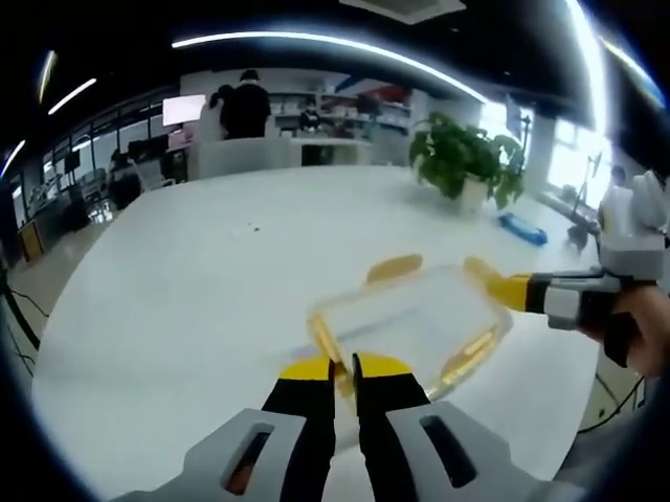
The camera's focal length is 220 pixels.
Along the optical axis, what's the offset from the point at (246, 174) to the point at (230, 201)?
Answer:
Just about -30.1 cm.
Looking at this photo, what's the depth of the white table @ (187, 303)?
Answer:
I'd say 23.9 cm.
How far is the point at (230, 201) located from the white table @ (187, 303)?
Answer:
41.2 cm
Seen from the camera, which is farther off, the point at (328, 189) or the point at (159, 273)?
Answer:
I'd go with the point at (328, 189).
